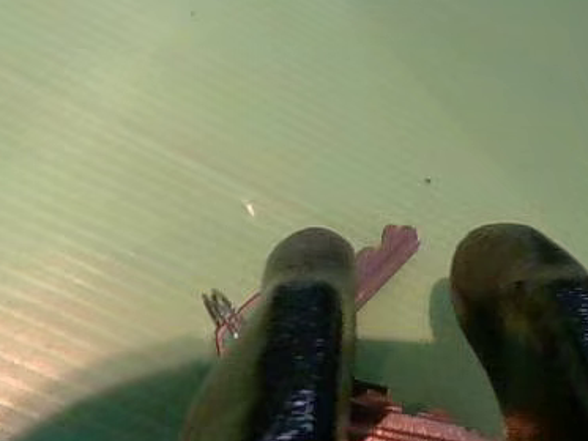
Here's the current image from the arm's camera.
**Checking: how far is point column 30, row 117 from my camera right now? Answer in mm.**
Around 131 millimetres.

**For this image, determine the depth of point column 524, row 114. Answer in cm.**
About 16.1 centimetres from the camera.

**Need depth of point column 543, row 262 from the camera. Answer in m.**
0.083 metres or so.

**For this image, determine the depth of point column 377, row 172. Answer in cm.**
Close to 14.1 centimetres.

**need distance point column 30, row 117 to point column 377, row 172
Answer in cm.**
Around 7.1 centimetres.

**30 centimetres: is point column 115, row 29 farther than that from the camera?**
No.

